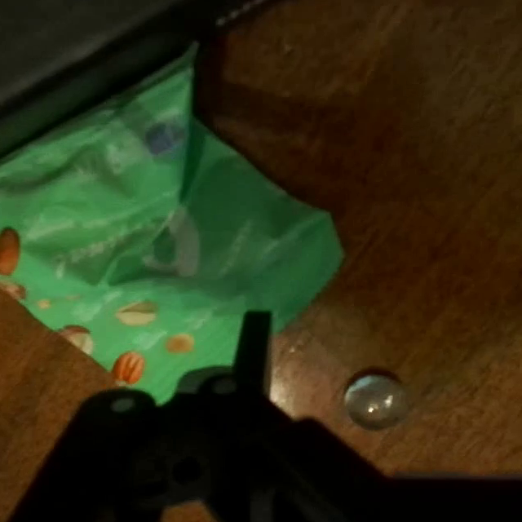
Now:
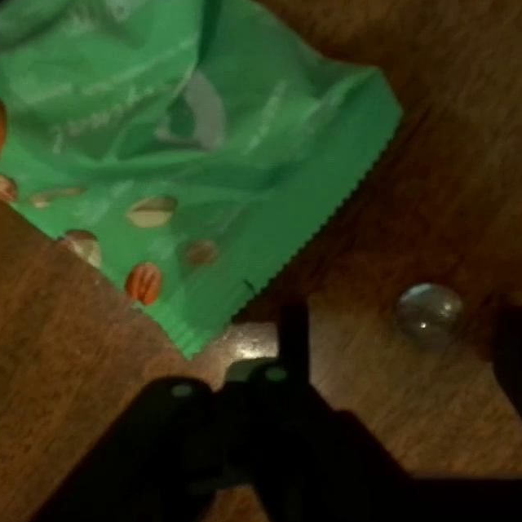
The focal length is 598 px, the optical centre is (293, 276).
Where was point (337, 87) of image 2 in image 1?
[294, 228]
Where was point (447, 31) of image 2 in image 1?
[394, 170]
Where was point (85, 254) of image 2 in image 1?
[79, 344]
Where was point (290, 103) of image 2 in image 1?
[253, 242]
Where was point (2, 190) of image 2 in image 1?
[12, 291]
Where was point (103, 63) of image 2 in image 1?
[102, 205]
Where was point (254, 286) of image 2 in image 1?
hidden
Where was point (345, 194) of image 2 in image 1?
[299, 309]
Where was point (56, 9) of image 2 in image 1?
[65, 160]
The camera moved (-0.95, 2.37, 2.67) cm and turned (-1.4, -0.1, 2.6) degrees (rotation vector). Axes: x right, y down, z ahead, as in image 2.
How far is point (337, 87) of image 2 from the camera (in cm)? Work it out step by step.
In image 1: (294, 228)
Lens distortion: small
With the camera's turn undone = (294, 228) rotated by (1.4, 0.1, -2.6) degrees = (293, 213)
Parallax in y = 213 - 87 = 126 px
Pixels from centre = 213 - 276 = -63 px
Depth = (focal length * move down - pixels from centre * move ahead) / parallax = (598 * 2.37 - (-63) * 2.67) / 126 = (1417.26 - (-168.21)) / 126 = 1585.47 / 126 = 12.6 cm
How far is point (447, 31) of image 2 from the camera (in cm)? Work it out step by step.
In image 1: (394, 170)
Lens distortion: small
With the camera's turn undone = (394, 170) rotated by (1.4, 0.1, -2.6) degrees = (390, 150)
Parallax in y = 150 - 31 = 119 px
Pixels from centre = 150 - 276 = -126 px
Depth = (focal length * move down - pixels from centre * move ahead) / parallax = (598 * 2.37 - (-126) * 2.67) / 119 = (1417.26 - (-336.42)) / 119 = 1753.68 / 119 = 14.7 cm
